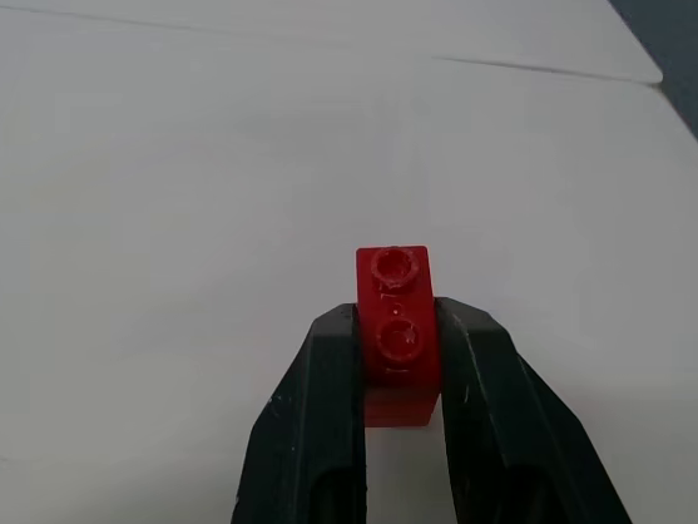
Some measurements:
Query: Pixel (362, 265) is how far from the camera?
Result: about 3.9 inches
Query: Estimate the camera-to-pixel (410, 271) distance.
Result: about 3.7 inches
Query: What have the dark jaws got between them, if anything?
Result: A red toy brick with two studs
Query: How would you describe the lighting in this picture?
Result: Dim and soft, slightly greyish
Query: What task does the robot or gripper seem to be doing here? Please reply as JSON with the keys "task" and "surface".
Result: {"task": "picking up or placing a small item", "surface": "white sheets"}
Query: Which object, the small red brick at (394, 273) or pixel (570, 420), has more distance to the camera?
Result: the small red brick at (394, 273)
